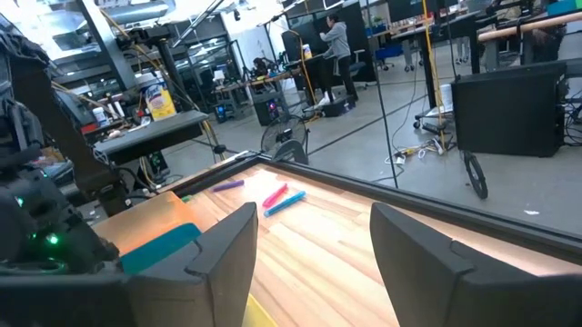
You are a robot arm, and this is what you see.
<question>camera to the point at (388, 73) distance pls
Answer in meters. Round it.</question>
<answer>5.2 m</answer>
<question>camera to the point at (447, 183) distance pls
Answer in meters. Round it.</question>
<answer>1.9 m</answer>
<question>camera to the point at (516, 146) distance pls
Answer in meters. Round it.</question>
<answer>1.9 m</answer>
